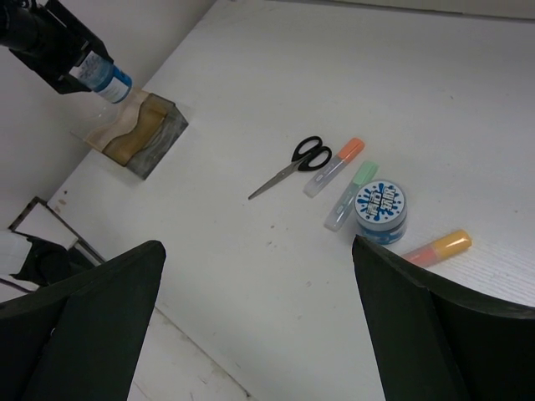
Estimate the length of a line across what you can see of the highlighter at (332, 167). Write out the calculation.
Physical span: about 11.8 cm
Opposite edges: (306, 194), (360, 140)
Apparent span = sqrt((360 - 306)^2 + (194 - 140)^2) = 76 px
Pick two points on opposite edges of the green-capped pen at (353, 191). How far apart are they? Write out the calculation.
Physical span: about 12.0 cm
Opposite edges: (329, 229), (373, 162)
Apparent span = sqrt((373 - 329)^2 + (229 - 162)^2) = 80 px
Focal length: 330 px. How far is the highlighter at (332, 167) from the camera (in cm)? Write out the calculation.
Depth = focal length * physical span / apparent span = 330 * 11.8 / 76 = 51.2 cm
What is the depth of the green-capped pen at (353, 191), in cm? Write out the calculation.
Depth = focal length * physical span / apparent span = 330 * 12.0 / 80 = 49.5 cm
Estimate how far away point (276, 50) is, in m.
0.700
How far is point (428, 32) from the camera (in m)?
0.579
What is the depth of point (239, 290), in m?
0.490
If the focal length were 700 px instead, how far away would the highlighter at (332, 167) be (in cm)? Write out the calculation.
Depth = focal length * physical span / apparent span = 700 * 11.8 / 76 = 108.7 cm
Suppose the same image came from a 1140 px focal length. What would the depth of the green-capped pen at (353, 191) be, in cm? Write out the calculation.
Depth = focal length * physical span / apparent span = 1140 * 12.0 / 80 = 171.0 cm
